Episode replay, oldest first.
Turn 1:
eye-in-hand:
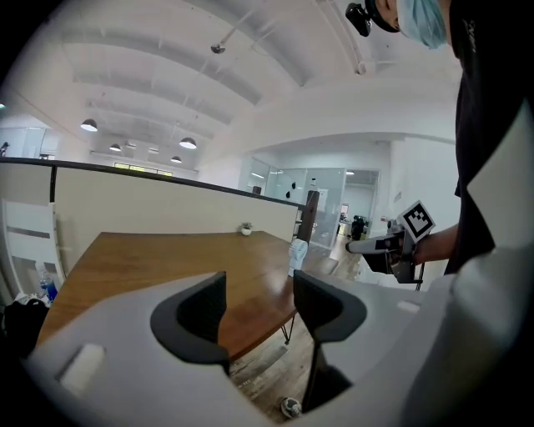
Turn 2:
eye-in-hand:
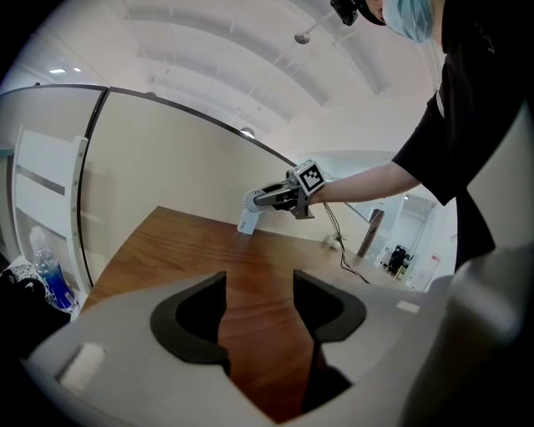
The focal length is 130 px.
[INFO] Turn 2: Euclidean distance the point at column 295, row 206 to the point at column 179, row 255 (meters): 0.29
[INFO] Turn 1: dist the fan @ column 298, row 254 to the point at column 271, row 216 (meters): 0.67
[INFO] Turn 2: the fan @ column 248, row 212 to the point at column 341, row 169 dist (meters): 4.54
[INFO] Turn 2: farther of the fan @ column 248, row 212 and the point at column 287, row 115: point at column 287, row 115
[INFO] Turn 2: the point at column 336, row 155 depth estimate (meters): 2.53
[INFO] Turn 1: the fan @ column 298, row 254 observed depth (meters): 0.40
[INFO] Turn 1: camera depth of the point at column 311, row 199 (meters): 1.83
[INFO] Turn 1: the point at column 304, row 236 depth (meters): 1.84
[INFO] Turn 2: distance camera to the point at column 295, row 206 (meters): 0.35
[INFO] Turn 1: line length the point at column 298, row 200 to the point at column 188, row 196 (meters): 3.90
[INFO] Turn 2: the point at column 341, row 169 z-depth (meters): 3.76
